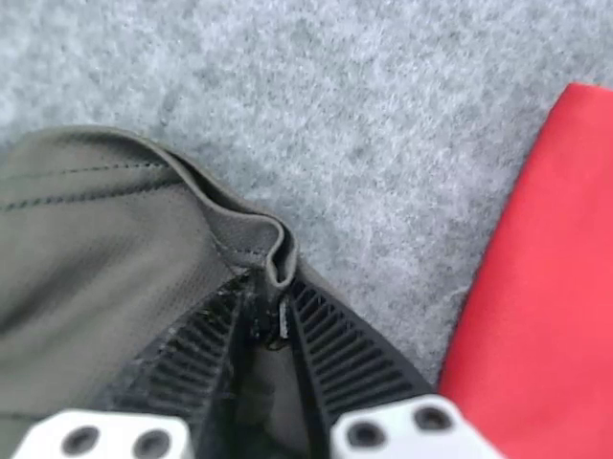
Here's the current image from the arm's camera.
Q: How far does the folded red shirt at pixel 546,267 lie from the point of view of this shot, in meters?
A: 0.118 meters
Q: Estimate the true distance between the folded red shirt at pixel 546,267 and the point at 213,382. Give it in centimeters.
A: 9.2 centimeters
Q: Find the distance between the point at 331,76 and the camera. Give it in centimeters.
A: 12.4 centimeters
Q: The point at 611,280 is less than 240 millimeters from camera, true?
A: yes
